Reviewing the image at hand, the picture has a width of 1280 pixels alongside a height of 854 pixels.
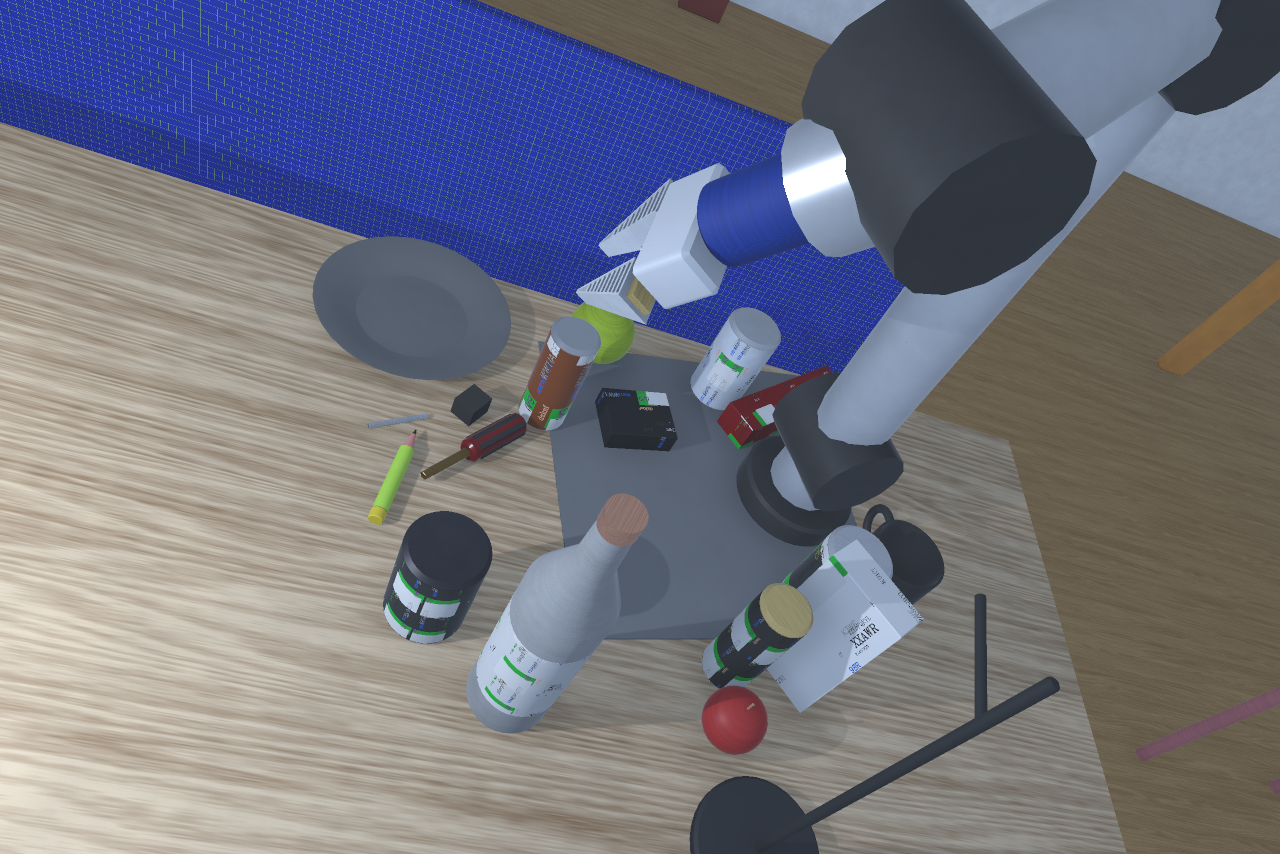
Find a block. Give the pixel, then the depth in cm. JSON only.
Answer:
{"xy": [471, 405], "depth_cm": 93.9}

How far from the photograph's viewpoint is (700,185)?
0.564 meters

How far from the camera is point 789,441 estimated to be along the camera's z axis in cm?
96.9

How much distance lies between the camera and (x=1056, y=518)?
7.690ft

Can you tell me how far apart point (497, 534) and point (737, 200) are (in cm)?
48.1

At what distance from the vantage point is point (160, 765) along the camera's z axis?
659 millimetres

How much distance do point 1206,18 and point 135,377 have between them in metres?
0.891

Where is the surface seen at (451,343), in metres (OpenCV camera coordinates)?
(-0.213, -0.094, 1.007)

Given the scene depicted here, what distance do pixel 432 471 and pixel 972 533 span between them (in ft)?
2.256

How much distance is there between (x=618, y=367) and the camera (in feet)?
3.559

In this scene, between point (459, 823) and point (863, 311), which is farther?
point (863, 311)

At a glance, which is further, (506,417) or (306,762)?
(506,417)

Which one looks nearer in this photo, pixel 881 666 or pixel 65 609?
pixel 65 609

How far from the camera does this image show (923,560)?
3.288ft

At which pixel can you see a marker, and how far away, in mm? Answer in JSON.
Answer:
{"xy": [392, 481], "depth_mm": 858}

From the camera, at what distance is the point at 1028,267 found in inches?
28.65

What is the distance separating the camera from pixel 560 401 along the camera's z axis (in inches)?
37.02

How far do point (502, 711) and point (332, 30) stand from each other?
90.5cm

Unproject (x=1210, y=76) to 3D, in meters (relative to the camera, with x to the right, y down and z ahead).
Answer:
(0.367, -0.225, 0.574)
